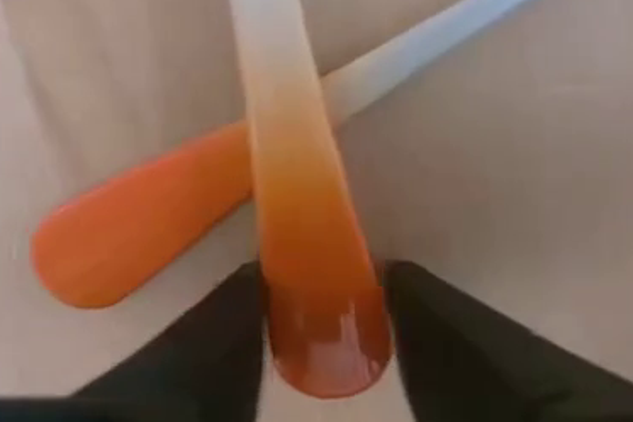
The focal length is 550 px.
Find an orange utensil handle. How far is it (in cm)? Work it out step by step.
Position in the image: (116, 234)
Edges: (126, 171), (173, 257)
Span in pixels = √((173 − 126)² + (257 − 171)²) = 98 px
True span ≈ 1.7 cm
Depth = focal length × true span / span in pixels = 550 × 1.7 / 98 = 9.5 cm
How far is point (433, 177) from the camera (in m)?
0.092
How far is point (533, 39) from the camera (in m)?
0.084
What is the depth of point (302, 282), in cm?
9.4
